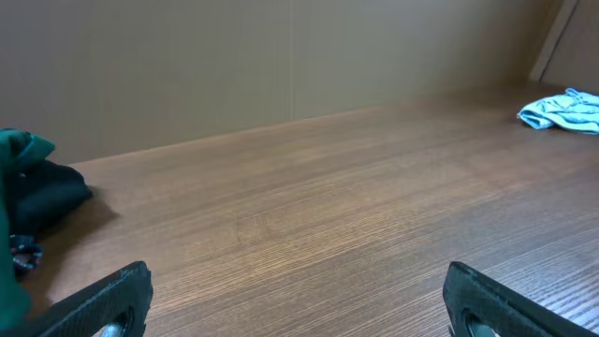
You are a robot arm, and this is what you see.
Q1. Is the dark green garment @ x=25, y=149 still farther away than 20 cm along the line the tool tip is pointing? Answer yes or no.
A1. Yes.

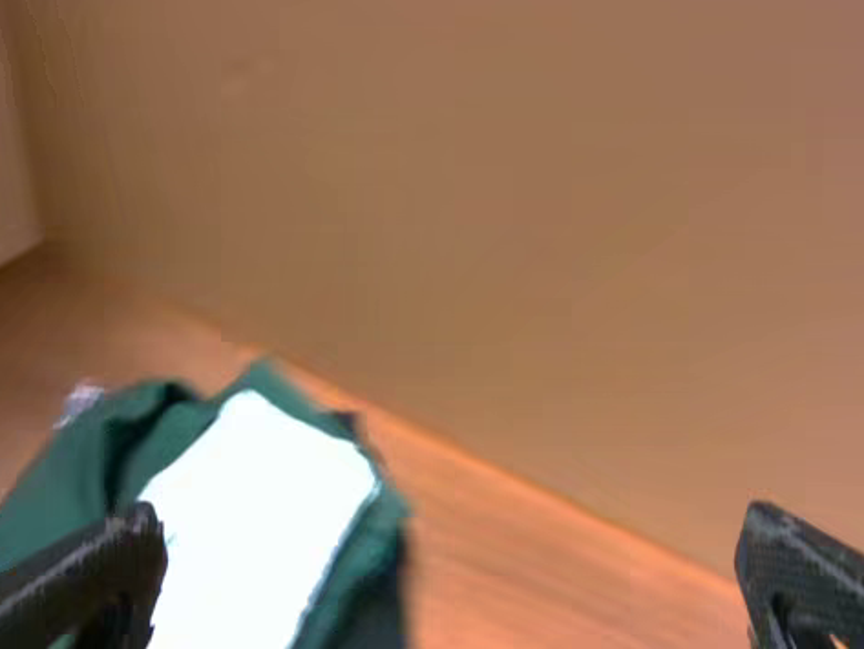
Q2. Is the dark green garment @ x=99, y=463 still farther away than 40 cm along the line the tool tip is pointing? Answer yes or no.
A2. No.

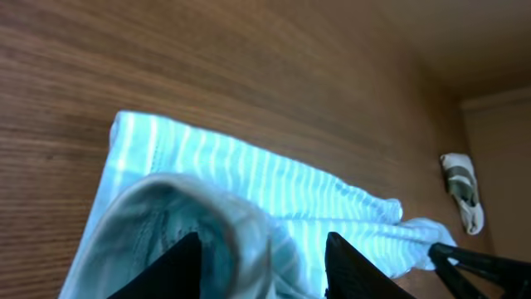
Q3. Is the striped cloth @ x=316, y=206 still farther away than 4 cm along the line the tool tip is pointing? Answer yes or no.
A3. Yes.

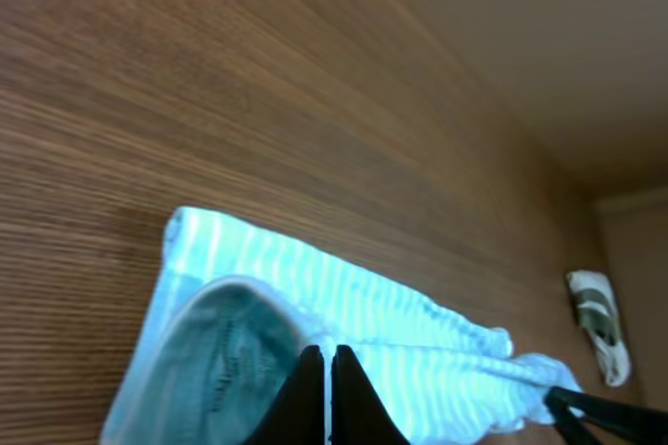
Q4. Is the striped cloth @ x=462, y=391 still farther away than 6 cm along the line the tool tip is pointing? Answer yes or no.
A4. Yes.

